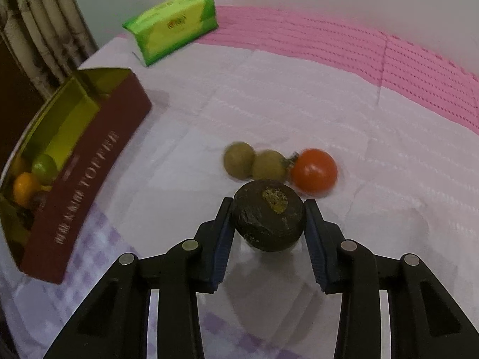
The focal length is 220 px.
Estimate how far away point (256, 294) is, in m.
0.11
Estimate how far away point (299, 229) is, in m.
0.10
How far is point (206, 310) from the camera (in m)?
0.11
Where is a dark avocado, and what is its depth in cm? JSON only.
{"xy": [268, 211], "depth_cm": 9.9}
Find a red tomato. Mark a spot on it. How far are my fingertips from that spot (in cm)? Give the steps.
Where the fingertips would meet: pixel (270, 207), depth ≈ 12.9 cm
Red tomato: pixel (315, 170), depth ≈ 13.5 cm
Ahead = object depth - fingertip depth = 13.5 - 12.9 = 0.6 cm
Right of the fingertips ≈ 2.9 cm
Down from the fingertips ≈ -2.2 cm
Distance = √(ahead² + right² + down²) = √(0.6² + 2.9² + (-2.2)²) = 3.7 cm
